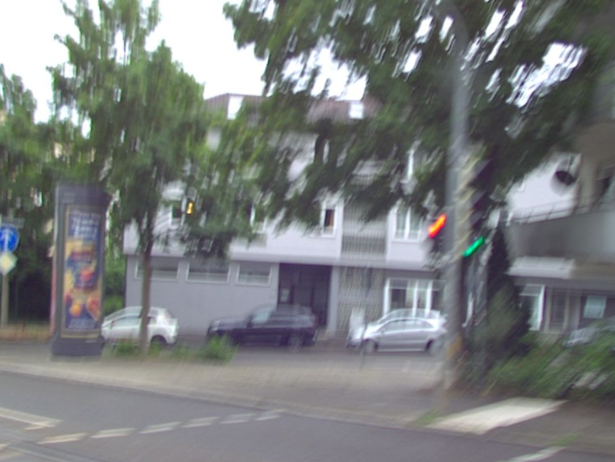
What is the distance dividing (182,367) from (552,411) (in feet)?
38.1

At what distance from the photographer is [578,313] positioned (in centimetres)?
3603

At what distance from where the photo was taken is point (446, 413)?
10250 millimetres

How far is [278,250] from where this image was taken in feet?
111

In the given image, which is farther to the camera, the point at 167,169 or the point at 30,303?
the point at 30,303

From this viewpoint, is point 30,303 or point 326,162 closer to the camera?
point 326,162

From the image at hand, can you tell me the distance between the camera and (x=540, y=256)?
17.0m

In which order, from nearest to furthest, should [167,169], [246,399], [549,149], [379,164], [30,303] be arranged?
[246,399] → [379,164] → [549,149] → [167,169] → [30,303]

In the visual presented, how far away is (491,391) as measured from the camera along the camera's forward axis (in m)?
13.9

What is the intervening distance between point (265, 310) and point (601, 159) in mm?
15265

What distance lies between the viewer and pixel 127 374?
659 inches

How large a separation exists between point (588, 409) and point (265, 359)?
1592 centimetres

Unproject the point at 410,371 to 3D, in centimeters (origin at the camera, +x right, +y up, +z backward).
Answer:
(321, -424, -2208)

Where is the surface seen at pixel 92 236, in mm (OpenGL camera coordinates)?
(-6041, -147, -20060)

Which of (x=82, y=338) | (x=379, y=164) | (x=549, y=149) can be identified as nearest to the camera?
(x=379, y=164)

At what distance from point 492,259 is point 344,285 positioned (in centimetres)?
1770

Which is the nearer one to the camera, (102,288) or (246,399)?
(246,399)

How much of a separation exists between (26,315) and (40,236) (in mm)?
3962

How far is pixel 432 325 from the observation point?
2961 cm

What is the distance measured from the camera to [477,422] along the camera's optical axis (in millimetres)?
9978

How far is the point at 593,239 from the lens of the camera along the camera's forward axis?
572 inches

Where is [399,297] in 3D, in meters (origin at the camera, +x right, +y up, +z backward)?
(5.63, -4.01, -43.94)

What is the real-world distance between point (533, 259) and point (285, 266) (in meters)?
19.1
